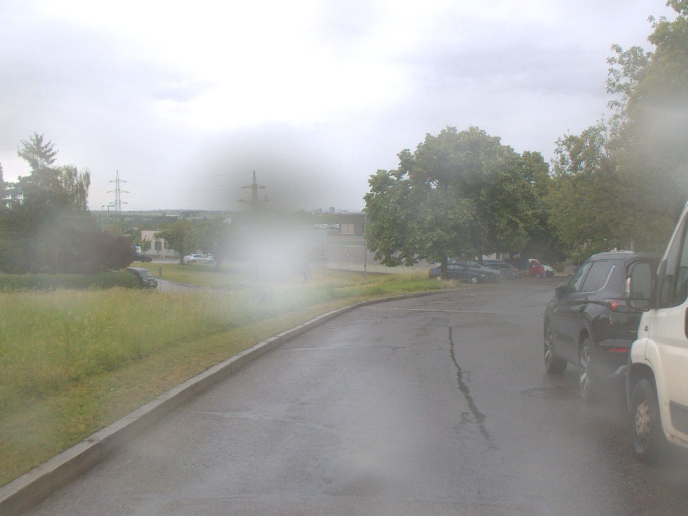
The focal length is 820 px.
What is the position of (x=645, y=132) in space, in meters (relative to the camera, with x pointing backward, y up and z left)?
(-10.98, 1.60, -4.06)

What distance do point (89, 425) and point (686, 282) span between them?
16.6 ft

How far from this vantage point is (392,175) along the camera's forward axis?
158 feet

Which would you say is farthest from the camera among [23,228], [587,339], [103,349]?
[23,228]

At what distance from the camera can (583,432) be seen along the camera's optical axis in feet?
25.4

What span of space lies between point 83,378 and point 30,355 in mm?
634

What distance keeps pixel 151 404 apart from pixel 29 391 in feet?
3.95

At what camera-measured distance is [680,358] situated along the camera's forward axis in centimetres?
599

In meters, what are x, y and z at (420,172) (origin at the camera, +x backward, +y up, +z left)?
(-46.90, 4.66, -4.38)

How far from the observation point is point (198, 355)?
40.3 ft

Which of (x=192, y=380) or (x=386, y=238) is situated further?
(x=386, y=238)

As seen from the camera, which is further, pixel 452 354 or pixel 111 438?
pixel 452 354

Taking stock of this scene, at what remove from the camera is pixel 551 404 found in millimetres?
9307

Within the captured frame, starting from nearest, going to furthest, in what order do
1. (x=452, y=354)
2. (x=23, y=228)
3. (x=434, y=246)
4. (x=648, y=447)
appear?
(x=648, y=447) → (x=452, y=354) → (x=434, y=246) → (x=23, y=228)

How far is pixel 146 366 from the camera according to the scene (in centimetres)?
1089

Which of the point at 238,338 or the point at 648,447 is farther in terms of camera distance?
the point at 238,338

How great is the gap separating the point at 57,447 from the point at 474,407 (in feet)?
14.9

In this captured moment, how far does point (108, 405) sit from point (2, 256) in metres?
74.7

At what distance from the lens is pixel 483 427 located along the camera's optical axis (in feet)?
26.5

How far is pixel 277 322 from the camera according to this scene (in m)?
19.0

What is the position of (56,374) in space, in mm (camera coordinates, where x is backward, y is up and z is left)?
(-8957, -1195, 3092)

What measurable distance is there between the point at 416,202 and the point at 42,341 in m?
38.5

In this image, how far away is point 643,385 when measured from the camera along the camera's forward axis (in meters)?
6.91
